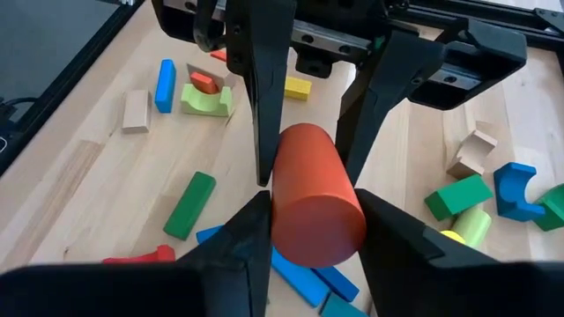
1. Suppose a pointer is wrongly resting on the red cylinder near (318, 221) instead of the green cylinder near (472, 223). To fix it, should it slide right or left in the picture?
Right
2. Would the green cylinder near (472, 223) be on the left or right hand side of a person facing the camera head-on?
Left
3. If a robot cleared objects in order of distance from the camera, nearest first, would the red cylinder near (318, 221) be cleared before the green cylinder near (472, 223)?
Yes
